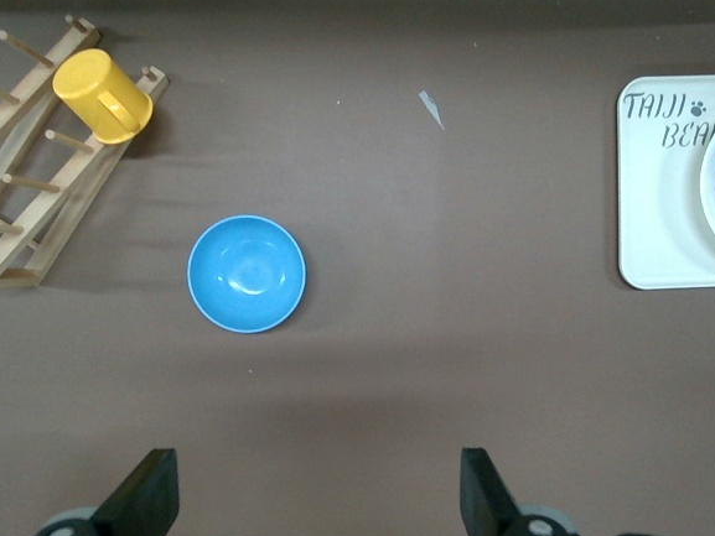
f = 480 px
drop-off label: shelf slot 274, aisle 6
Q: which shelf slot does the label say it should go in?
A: slot 274
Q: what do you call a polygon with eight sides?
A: A polygon with eight sides is called an octagon.
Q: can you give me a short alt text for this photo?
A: A robot gripper's view of a grey-brown surface with a blue bowl, a yellow mug on a wooden rack and a white tray.
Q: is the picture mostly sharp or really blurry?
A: mostly sharp
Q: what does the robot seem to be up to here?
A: It looks like it's set up to handle or arrange dishes, though it isn't holding anything yet.
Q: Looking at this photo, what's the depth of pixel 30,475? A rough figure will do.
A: 23 in
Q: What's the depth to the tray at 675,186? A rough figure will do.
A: 24 in
